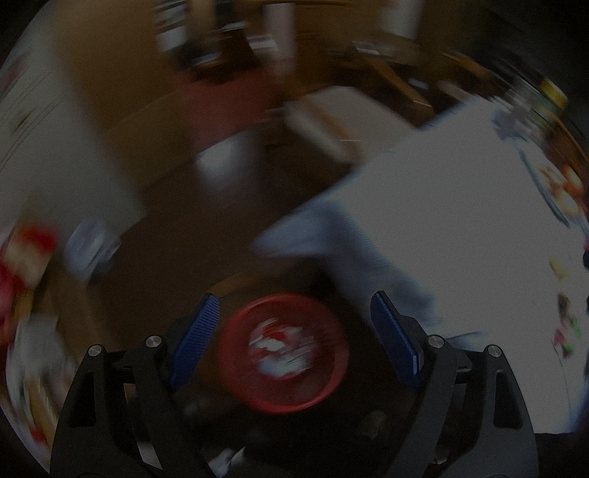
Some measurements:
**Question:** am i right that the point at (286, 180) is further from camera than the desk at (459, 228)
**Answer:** yes

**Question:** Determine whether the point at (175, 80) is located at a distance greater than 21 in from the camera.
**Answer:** yes

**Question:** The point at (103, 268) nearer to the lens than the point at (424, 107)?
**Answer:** no

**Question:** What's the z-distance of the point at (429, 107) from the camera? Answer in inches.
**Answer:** 27.8 in

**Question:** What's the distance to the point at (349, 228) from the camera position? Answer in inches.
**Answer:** 9.1 in

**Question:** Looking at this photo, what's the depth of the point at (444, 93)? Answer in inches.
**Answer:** 54.8 in

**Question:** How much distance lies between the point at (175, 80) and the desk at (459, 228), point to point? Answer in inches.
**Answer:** 58.6 in

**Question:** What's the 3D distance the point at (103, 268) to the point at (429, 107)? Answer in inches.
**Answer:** 68.1 in

